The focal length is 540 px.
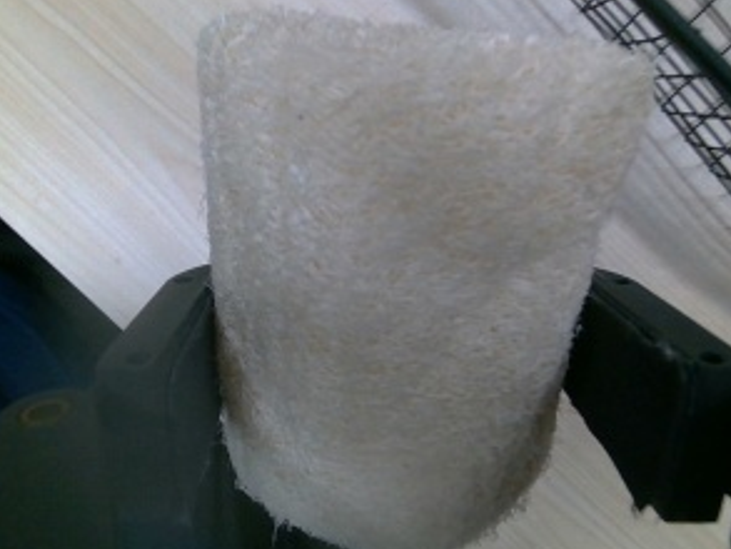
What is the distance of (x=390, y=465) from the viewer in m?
0.075

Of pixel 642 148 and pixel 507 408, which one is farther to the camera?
pixel 642 148

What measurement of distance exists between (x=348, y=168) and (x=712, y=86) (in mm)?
166

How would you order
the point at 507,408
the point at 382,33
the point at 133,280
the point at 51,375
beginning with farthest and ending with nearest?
the point at 51,375
the point at 133,280
the point at 507,408
the point at 382,33

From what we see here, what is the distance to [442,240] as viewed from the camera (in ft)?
0.193

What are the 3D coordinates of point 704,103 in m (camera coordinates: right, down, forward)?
(0.107, -0.054, 0.173)

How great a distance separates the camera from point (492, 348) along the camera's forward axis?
0.069 m

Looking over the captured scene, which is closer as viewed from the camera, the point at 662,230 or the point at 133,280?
the point at 662,230

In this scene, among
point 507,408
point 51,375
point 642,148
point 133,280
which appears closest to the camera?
point 507,408

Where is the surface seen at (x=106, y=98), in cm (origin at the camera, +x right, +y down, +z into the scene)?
(-10.0, -6.8, 20.4)

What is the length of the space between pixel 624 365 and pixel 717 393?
14mm

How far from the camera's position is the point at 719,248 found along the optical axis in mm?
184

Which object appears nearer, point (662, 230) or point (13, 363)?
point (662, 230)

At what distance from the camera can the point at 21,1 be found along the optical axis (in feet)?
0.656

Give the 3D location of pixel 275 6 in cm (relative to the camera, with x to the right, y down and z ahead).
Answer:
(-3.1, -9.3, 18.6)

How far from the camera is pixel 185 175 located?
0.680ft

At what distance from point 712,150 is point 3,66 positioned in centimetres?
26.0

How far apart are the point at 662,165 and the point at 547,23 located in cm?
6.0

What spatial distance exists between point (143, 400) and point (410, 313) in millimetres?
33

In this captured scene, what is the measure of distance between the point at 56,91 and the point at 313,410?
0.198 meters

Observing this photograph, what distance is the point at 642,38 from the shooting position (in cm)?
17.1

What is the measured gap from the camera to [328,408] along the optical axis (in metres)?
0.072

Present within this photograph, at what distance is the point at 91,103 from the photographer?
0.675ft
